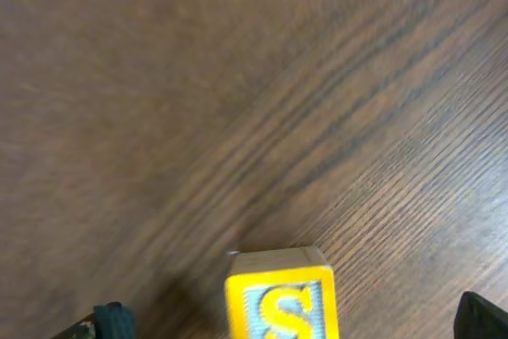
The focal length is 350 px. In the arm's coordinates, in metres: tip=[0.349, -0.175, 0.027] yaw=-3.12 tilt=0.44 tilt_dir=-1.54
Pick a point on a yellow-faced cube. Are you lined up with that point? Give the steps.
Yellow-faced cube: at (280, 286)
Going straight down, the gripper lands at: (279, 315)
Offset right in the picture ≈ 0.000 m
Offset up in the picture ≈ 0.008 m
Picture right, in the arm's axes = (cos(yaw), sin(yaw)) = (cos(-3.12), sin(-3.12)) = (-1.000, -0.022)
Picture up, in the arm's axes = (-sin(yaw), cos(yaw)) = (0.022, -1.000)
Move = offset right * picture right + offset up * picture up = 0.000 * (-1.000, -0.022) + 0.008 * (0.022, -1.000) = (0.000, -0.008) m
New position = tip + move = (0.349, -0.175) + (0.000, -0.008) = (0.349, -0.183) m
Distance to move = sqrt(0.000^2 + (-0.008)^2) = 0.008 m
Lined up (within 0.02 m)? 0.008 < 0.02, so yes
